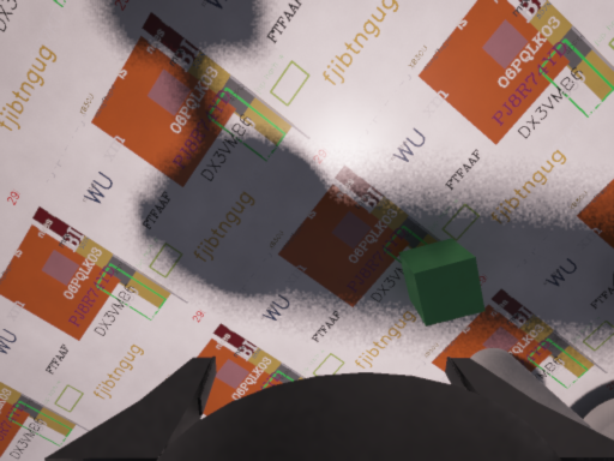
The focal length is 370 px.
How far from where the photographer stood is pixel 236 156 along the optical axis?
276 mm

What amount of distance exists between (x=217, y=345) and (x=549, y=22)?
0.350 meters

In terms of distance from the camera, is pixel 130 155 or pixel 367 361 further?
pixel 367 361

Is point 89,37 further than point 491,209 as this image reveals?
No

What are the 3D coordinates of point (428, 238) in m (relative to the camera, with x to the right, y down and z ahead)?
(0.097, 0.006, 0.295)

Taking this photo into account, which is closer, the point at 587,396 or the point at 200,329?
the point at 200,329

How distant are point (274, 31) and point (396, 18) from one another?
8.4cm

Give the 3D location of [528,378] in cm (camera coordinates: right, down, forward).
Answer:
(16.7, 11.2, 27.9)

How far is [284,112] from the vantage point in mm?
268

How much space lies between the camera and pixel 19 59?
0.257 metres

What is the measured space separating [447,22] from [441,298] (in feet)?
0.624

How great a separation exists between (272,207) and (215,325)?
0.116m

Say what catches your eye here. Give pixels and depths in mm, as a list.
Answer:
- cube [443,281]: 259 mm

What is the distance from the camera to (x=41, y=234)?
0.959 feet

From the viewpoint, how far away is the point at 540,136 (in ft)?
0.897

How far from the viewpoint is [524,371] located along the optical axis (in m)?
0.290

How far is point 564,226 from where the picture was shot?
0.293 m

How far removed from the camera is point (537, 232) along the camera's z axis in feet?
0.966
